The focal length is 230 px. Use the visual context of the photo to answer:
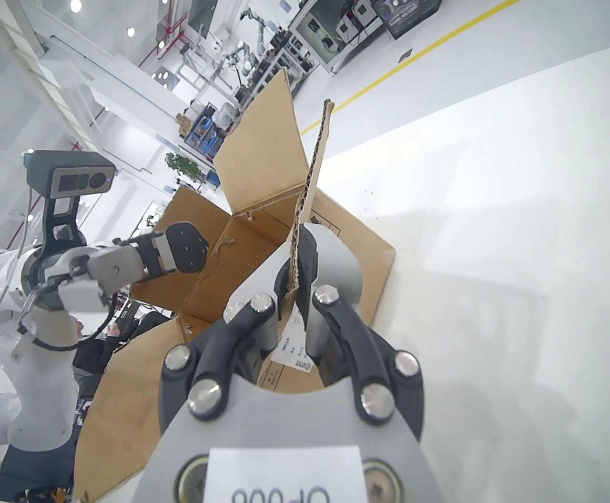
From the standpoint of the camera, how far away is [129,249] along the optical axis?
0.228 m

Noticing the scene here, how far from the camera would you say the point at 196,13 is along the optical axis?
5.484 m

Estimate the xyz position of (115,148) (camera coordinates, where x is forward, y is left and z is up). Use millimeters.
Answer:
(6415, 5184, 2821)

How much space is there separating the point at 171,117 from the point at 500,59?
735.2cm

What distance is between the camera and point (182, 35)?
5.892 meters

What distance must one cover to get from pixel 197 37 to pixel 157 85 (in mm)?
1694

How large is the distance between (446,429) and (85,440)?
36.0 cm

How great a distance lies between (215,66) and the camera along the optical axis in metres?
5.245

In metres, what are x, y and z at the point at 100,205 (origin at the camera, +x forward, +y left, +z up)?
(6.343, 5.530, 1.159)

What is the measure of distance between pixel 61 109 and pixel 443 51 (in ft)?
27.857

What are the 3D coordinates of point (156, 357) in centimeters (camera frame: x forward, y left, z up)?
(32.0, 19.6, -15.9)

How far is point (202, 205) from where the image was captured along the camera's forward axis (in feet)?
1.436

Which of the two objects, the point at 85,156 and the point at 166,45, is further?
the point at 166,45

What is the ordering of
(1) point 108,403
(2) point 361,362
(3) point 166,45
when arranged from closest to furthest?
(2) point 361,362 → (1) point 108,403 → (3) point 166,45

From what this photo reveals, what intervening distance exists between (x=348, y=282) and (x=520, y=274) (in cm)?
20.9

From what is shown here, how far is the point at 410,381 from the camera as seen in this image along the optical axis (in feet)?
0.213

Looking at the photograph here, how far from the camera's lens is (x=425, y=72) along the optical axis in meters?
1.523

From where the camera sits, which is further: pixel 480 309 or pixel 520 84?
pixel 520 84

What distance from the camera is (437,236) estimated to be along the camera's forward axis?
275 millimetres

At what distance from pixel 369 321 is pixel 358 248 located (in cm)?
9.5

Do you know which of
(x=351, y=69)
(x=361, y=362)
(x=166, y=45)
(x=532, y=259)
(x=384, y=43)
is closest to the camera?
(x=361, y=362)

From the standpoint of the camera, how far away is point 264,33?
185.44 inches

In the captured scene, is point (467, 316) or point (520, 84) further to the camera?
point (520, 84)
